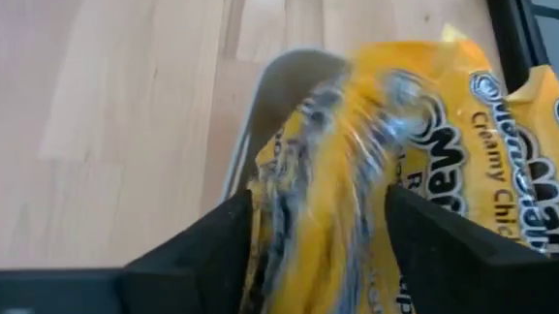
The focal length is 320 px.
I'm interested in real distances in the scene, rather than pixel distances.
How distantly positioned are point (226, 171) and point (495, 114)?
141 mm

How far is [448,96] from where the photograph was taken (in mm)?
114

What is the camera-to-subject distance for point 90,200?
17.7 cm

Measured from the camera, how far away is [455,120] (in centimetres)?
11.1

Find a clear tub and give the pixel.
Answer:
[275, 77]

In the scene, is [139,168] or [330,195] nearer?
[330,195]

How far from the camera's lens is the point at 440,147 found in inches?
4.38

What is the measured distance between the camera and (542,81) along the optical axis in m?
0.125

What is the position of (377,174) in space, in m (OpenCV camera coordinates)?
(0.034, 0.006, 0.108)

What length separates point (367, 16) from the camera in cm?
25.7

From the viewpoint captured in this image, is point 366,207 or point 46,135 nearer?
point 366,207

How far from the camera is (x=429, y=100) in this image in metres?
0.116

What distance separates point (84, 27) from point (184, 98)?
0.082 m

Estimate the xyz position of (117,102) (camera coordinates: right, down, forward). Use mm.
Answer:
(-101, -34, 197)

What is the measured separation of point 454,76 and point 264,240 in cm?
9.1

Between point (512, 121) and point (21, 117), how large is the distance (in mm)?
243

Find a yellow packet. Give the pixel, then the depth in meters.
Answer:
(331, 203), 0.100 meters

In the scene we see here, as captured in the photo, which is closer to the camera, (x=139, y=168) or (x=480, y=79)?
(x=480, y=79)

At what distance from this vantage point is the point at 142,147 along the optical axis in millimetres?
192
